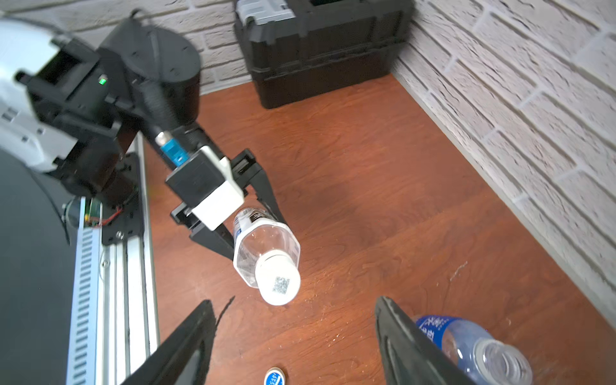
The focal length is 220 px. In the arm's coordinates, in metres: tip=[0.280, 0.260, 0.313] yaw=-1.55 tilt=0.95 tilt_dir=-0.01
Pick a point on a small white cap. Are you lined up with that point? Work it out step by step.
Small white cap: at (279, 283)
Going straight down, the gripper lands at: (290, 312)
Offset right in the image ~ -0.011 m
Offset up in the image ~ 0.016 m
Image right, in the arm's axes = (cos(yaw), sin(yaw)) = (cos(-1.55), sin(-1.55)) = (0.021, -1.000)
Image up, in the arm's axes = (-sin(yaw), cos(yaw)) = (1.000, 0.021)
Move = offset right * image right + offset up * image up = -0.011 * (0.021, -1.000) + 0.016 * (1.000, 0.021) = (0.016, 0.011) m
Target = tip + move = (0.280, 0.260) + (0.016, 0.011) = (0.296, 0.271) m
Distance to move = sqrt(0.016**2 + 0.011**2) = 0.019 m
Lined up (within 0.02 m)? 0.019 < 0.02, so yes
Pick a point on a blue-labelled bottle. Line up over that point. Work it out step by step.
Blue-labelled bottle: at (467, 342)
Going straight down, the gripper lands at: (290, 312)
Offset right in the image ~ 0.166 m
Offset up in the image ~ -0.022 m
Image right, in the arm's axes = (cos(yaw), sin(yaw)) = (cos(-1.55), sin(-1.55)) = (0.021, -1.000)
Image up, in the arm's axes = (-sin(yaw), cos(yaw)) = (1.000, 0.021)
Move = offset right * image right + offset up * image up = 0.166 * (0.021, -1.000) + (-0.022) * (1.000, 0.021) = (-0.019, -0.166) m
Target = tip + move = (0.280, 0.260) + (-0.019, -0.166) = (0.261, 0.094) m
Distance to move = sqrt((-0.019)**2 + (-0.166)**2) = 0.167 m
Lined up before moving (within 0.02 m)? 0.167 >= 0.02, so no
